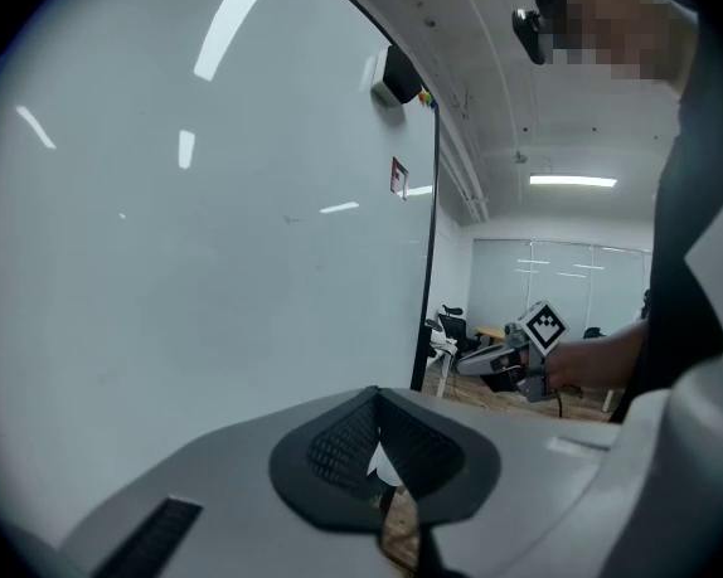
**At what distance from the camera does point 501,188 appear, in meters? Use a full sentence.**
From the lens, point 501,188 is about 2.882 m away.

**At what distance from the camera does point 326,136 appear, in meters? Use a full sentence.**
From the lens, point 326,136 is about 0.167 m away.

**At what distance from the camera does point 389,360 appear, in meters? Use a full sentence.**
From the lens, point 389,360 is about 0.303 m away.

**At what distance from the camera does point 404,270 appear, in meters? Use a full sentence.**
From the lens, point 404,270 is about 0.310 m away.

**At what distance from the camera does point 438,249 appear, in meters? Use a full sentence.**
From the lens, point 438,249 is about 2.696 m away.

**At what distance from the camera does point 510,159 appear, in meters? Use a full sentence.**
From the lens, point 510,159 is about 2.175 m away.

